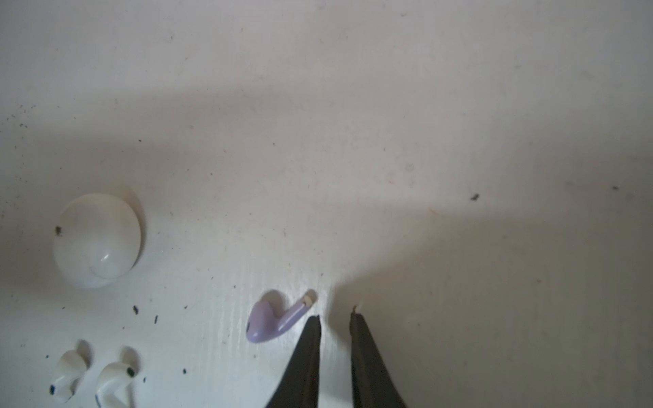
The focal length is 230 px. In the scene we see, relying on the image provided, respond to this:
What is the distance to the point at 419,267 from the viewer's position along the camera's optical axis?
0.316 feet

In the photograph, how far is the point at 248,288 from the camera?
0.115 m

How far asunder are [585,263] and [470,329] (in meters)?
0.046

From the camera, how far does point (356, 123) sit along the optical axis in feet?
0.342

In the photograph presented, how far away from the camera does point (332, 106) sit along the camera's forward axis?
0.107 metres

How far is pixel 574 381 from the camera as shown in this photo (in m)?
0.082

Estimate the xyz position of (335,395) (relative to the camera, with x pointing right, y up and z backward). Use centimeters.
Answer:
(0.0, -8.4, -10.4)

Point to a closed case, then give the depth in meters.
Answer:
[96,240], 0.119 meters

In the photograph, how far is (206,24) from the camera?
0.425 ft

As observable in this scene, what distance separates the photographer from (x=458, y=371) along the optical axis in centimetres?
9.1

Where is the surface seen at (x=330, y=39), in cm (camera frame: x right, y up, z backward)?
(-0.2, 7.1, -11.0)

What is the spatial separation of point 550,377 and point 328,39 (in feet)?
0.519

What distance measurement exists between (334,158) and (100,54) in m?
0.177

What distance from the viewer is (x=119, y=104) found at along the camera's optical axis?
0.473 ft

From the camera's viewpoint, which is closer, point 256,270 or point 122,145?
point 256,270

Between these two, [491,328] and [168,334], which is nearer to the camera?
[491,328]

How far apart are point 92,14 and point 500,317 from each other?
28.6cm
